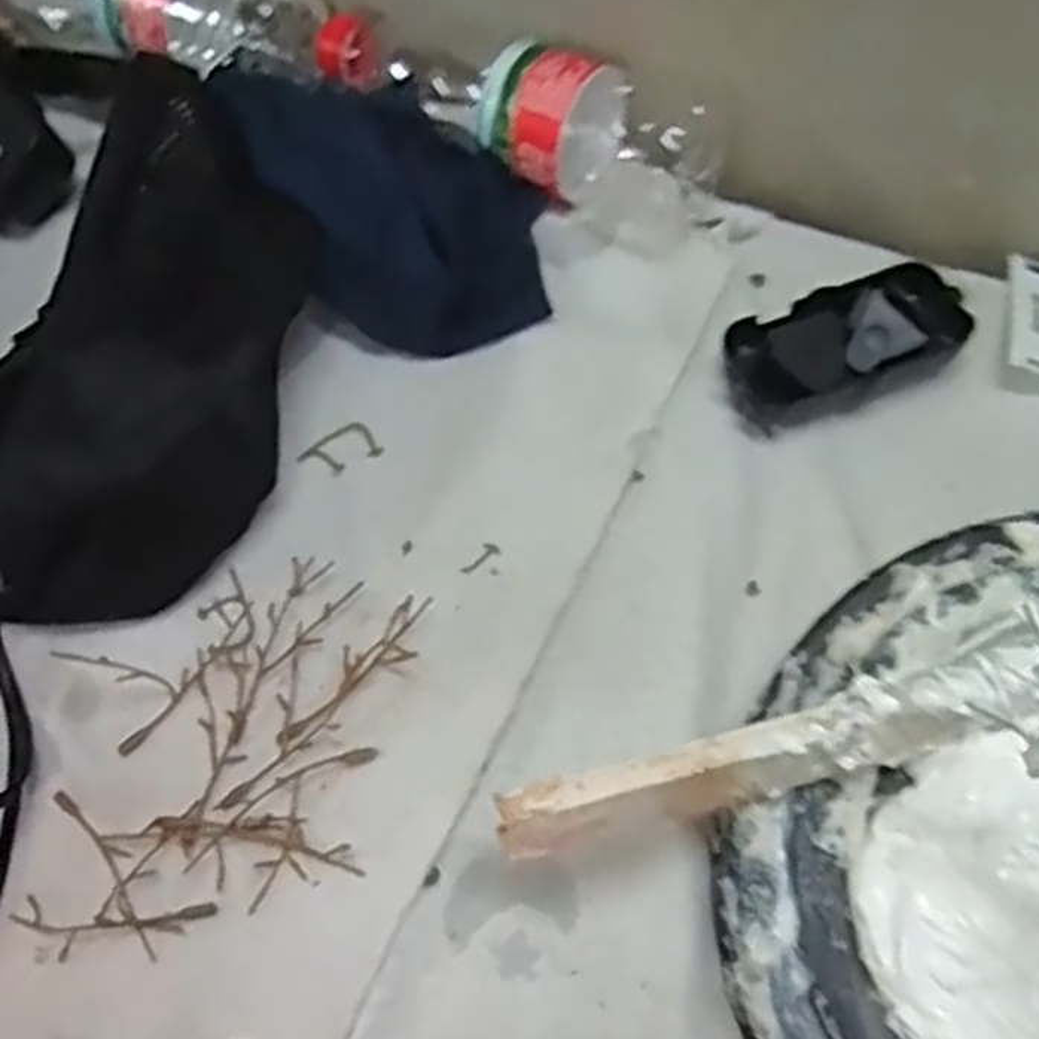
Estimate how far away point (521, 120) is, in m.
0.51
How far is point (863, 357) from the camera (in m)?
0.48
